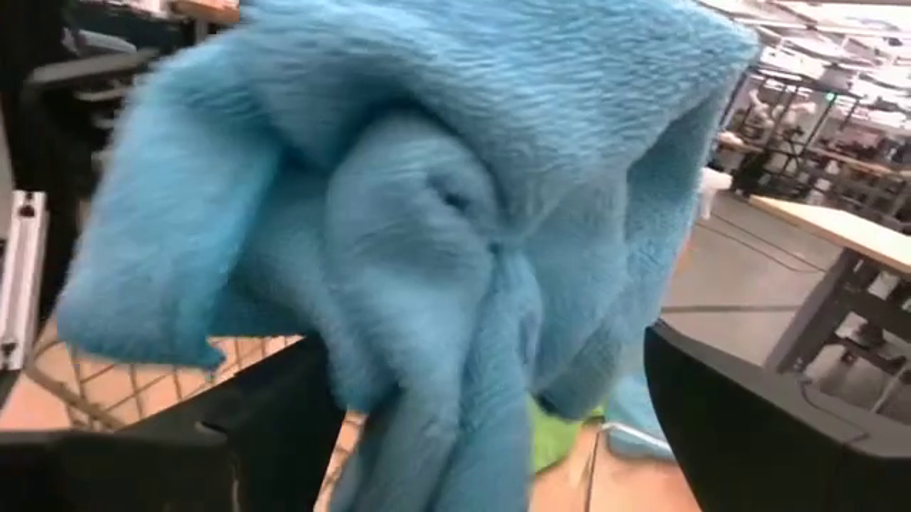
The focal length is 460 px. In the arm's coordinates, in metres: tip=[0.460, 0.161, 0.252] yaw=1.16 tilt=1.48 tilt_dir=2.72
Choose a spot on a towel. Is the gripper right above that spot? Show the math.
Towel: at (426, 214)
Going straight down, the gripper lands at: (503, 336)
Error right in the picture ≈ -0.022 m
Error up in the picture ≈ -0.012 m (as if seen from straight overhead; perspective puts the point's pixel above the landing spot)
Picture right, in the arm's axes = (cos(yaw), sin(yaw)) = (cos(1.16), sin(1.16)) = (0.399, 0.917)
Picture up, in the arm's axes = (-sin(yaw), cos(yaw)) = (-0.917, 0.399)
Move = error right * picture right + error up * picture up = -0.022 * (0.399, 0.917) + (-0.012) * (-0.917, 0.399) = (0.002, -0.025) m
Target = tip + move = (0.460, 0.161) + (0.002, -0.025) = (0.462, 0.136) m
Length of the move = sqrt(0.002^2 + (-0.025)^2) = 0.025 m
Lined up (within 0.02 m)? 0.025 >= 0.02, so no
